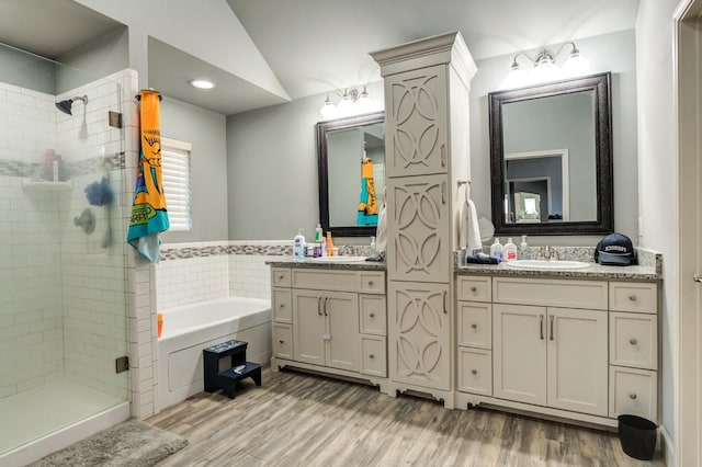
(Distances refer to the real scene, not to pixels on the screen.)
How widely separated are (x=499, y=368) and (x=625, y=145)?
1.72 meters

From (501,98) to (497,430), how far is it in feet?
7.55

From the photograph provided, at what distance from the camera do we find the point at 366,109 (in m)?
3.59

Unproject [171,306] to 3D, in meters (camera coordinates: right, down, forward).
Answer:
(-1.70, 0.69, 3.79)

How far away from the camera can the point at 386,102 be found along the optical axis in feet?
9.23

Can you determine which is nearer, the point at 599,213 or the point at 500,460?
the point at 500,460

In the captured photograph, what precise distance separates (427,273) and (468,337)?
488 mm

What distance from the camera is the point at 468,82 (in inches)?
120

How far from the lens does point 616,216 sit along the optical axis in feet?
8.93

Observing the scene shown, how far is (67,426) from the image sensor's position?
7.51 ft

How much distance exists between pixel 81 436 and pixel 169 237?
1.86 m

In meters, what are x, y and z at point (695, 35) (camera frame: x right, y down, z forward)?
(1.44, -0.82, 1.66)

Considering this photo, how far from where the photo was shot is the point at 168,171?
3854 mm

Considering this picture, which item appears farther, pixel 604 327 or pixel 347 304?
pixel 347 304

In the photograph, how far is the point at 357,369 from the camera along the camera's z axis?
9.96ft

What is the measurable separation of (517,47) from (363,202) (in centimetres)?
170

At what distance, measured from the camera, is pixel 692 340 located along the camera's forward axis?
1.70 metres

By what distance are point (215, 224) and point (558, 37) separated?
3.52 meters

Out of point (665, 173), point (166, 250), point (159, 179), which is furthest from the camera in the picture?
point (166, 250)

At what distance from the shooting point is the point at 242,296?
4316 millimetres

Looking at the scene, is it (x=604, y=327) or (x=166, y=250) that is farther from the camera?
(x=166, y=250)

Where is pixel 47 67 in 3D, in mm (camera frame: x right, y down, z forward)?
(-2147, -1176, 2822)

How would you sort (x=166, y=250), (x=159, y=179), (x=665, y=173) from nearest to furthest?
(x=665, y=173) < (x=159, y=179) < (x=166, y=250)
